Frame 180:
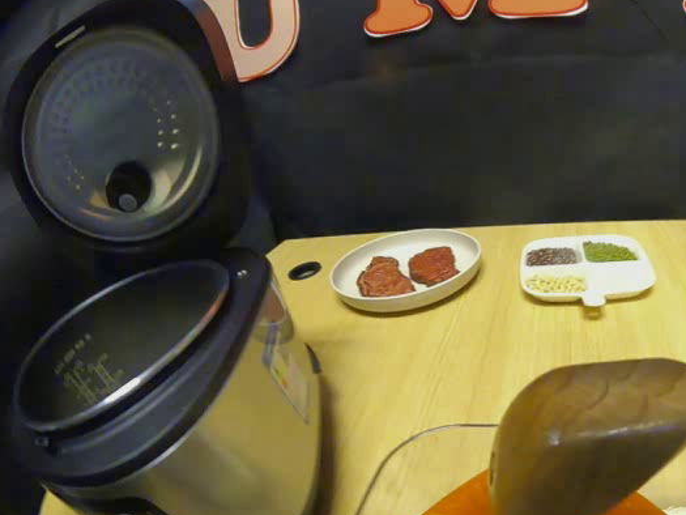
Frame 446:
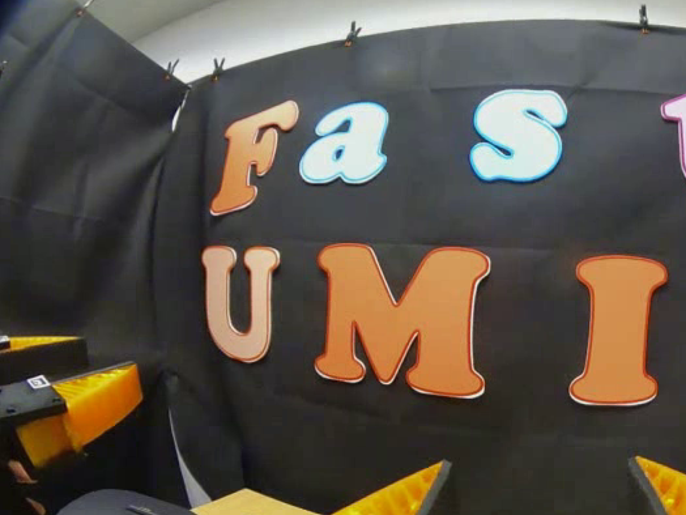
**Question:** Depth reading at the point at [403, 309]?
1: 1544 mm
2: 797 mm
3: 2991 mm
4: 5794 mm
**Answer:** 2

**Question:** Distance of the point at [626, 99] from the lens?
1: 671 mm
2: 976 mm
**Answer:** 1

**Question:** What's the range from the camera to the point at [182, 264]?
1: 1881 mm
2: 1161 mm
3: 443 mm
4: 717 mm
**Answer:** 2

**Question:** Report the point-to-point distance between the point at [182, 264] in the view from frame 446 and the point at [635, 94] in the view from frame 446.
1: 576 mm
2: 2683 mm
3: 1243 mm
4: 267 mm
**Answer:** 3

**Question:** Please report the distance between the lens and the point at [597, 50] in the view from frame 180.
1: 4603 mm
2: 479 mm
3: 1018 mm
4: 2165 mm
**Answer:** 2

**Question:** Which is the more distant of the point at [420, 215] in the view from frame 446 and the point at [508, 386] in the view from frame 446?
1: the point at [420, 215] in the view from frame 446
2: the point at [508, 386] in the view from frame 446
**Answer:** 1

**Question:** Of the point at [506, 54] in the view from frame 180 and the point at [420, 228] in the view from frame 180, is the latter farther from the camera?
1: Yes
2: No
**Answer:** 1

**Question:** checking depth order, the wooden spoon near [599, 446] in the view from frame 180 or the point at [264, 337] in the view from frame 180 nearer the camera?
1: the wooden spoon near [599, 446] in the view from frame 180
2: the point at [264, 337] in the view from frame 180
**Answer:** 1

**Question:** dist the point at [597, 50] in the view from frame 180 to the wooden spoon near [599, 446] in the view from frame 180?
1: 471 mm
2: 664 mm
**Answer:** 2

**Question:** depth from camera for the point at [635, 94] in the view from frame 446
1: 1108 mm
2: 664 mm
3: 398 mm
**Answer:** 2

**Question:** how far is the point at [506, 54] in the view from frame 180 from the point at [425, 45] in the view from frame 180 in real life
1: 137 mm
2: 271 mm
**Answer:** 1

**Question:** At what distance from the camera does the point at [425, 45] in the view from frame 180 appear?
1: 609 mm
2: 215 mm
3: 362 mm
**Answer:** 1

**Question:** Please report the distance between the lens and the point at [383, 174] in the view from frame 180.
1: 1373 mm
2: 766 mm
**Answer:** 2

